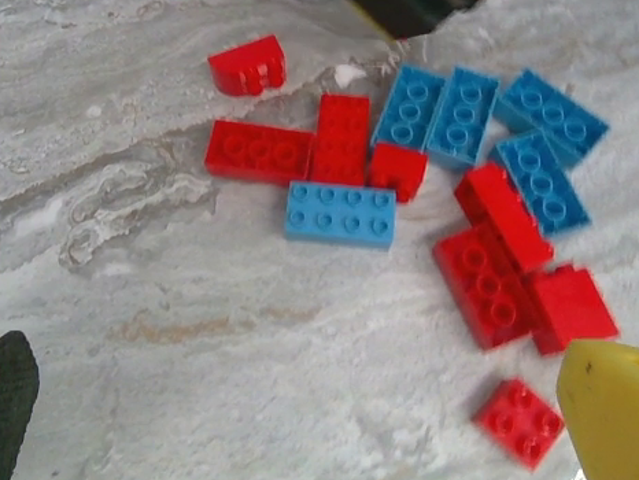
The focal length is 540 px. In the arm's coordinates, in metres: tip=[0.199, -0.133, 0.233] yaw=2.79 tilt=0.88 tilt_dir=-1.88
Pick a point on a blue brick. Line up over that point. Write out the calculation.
Blue brick: pixel (325, 213)
Spot straight below the gripper: (311, 400)
Offset right in the picture ≈ 0.011 m
Offset up in the picture ≈ 0.101 m
Picture right, in the arm's axes = (cos(yaw), sin(yaw)) = (cos(2.79), sin(2.79)) = (-0.939, 0.344)
Picture up, in the arm's axes = (-sin(yaw), cos(yaw)) = (-0.344, -0.939)
Move = offset right * picture right + offset up * picture up = 0.011 * (-0.939, 0.344) + 0.101 * (-0.344, -0.939) = (-0.045, -0.091) m
New position = tip + move = (0.199, -0.133) + (-0.045, -0.091) = (0.154, -0.224) m
Length of the move = sqrt((-0.045)^2 + (-0.091)^2) = 0.102 m
Already lined up (within 0.02 m)? 0.102 >= 0.02, so no
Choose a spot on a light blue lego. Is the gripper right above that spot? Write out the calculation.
Light blue lego: pixel (529, 104)
Spot straight below the gripper: (311, 400)
Offset right in the picture ≈ 0.145 m
Offset up in the picture ≈ 0.175 m
Picture right, in the arm's axes = (cos(yaw), sin(yaw)) = (cos(2.79), sin(2.79)) = (-0.939, 0.344)
Picture up, in the arm's axes = (-sin(yaw), cos(yaw)) = (-0.344, -0.939)
Move = offset right * picture right + offset up * picture up = 0.145 * (-0.939, 0.344) + 0.175 * (-0.344, -0.939) = (-0.196, -0.114) m
New position = tip + move = (0.199, -0.133) + (-0.196, -0.114) = (0.003, -0.247) m
Length of the move = sqrt((-0.196)^2 + (-0.114)^2) = 0.227 m
Lined up (within 0.02 m)? 0.227 >= 0.02, so no
